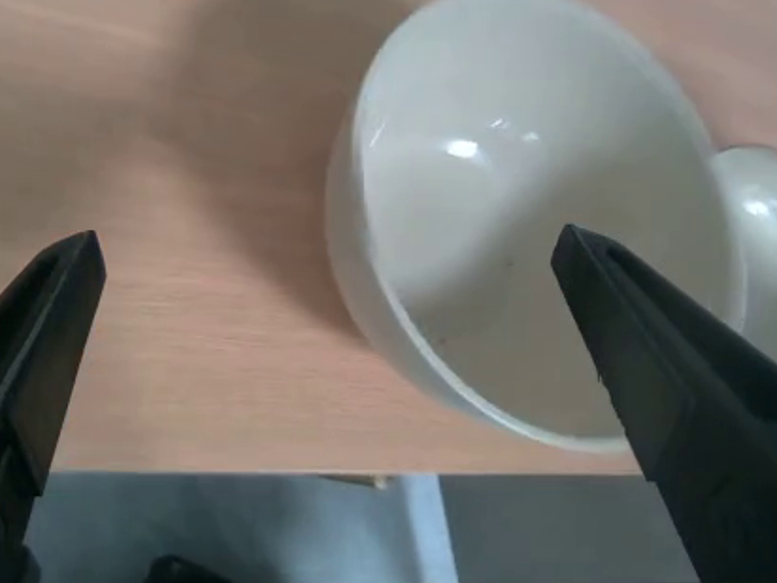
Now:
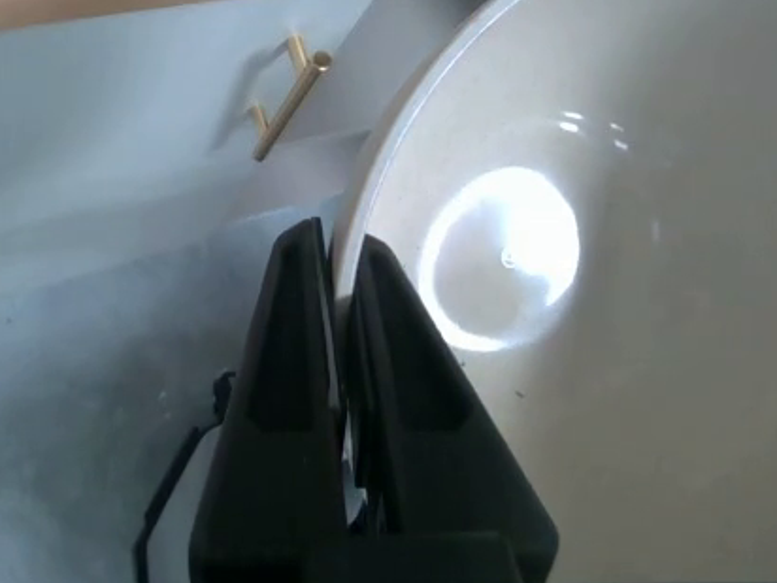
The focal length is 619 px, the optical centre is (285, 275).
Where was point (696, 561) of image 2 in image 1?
out of view
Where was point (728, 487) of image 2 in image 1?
out of view
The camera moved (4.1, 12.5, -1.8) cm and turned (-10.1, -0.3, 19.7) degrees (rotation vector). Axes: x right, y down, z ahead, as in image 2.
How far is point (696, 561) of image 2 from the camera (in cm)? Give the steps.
In image 1: out of view, so can't triangulate
Estimated depth ≈ 14.7 cm
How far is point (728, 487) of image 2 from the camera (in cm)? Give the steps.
In image 1: out of view, so can't triangulate
Estimated depth ≈ 15.4 cm
